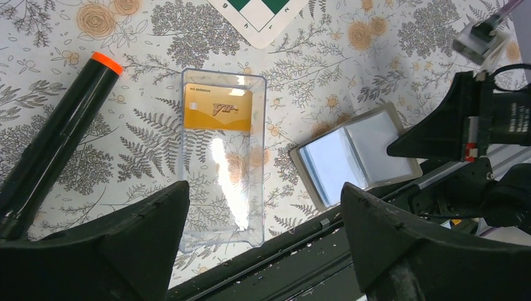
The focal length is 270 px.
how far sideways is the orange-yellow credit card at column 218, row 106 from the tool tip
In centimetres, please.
For the orange-yellow credit card at column 218, row 106: 6 centimeters left.
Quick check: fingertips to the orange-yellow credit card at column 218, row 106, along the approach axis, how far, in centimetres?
19 centimeters.
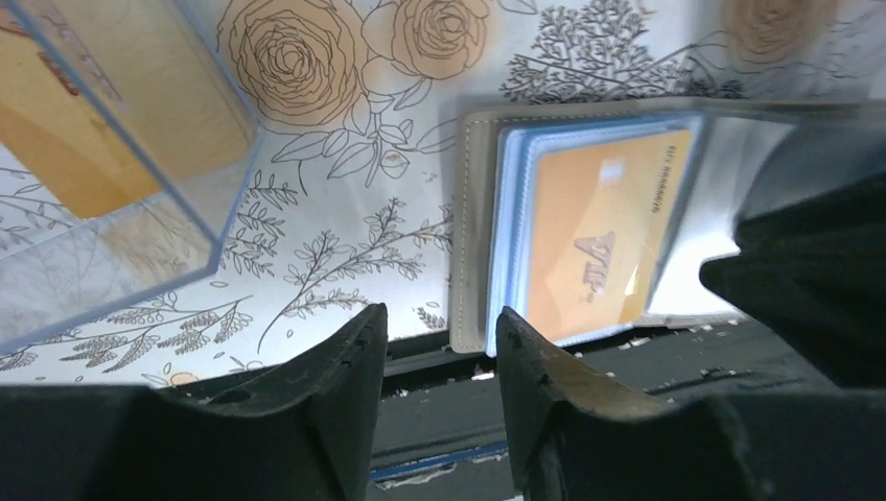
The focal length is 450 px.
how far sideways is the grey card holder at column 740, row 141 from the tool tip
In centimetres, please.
For the grey card holder at column 740, row 141: 10 centimeters right.
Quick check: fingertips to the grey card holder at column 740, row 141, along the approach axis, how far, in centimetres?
4 centimeters.
